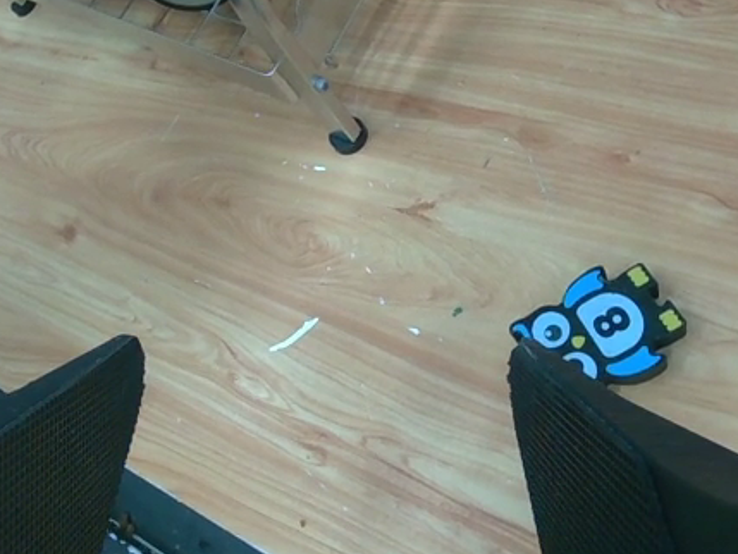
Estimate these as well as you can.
From where the picture was taken, the spot at pixel [577, 2] is about 429 mm away.
From where the picture was taken, the spot at pixel [389, 262] is about 417 mm away.
From where the picture was taken, the spot at pixel [664, 289] is about 356 mm away.
